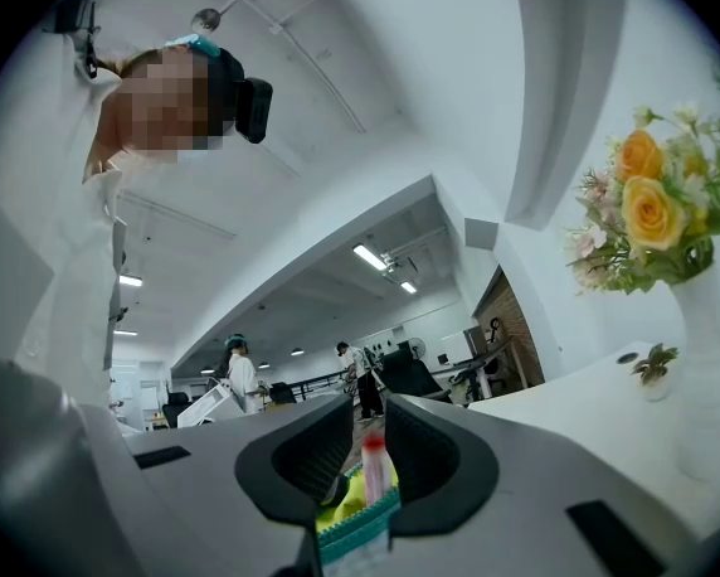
(1) is pixel column 447, row 182 behind pixel column 254, row 217 depth-wise
Solution: No.
(2) From the camera's point of view, is pixel column 321, row 159 or pixel column 421, row 139 farther away?
Solution: pixel column 321, row 159
(3) In this image, which is closer: pixel column 341, row 216 or pixel column 524, row 211?
Solution: pixel column 524, row 211
(4) Please tell me the depth of pixel column 203, row 207 as seen from the camera. Report lengths in m. Digits only.
Solution: 2.08
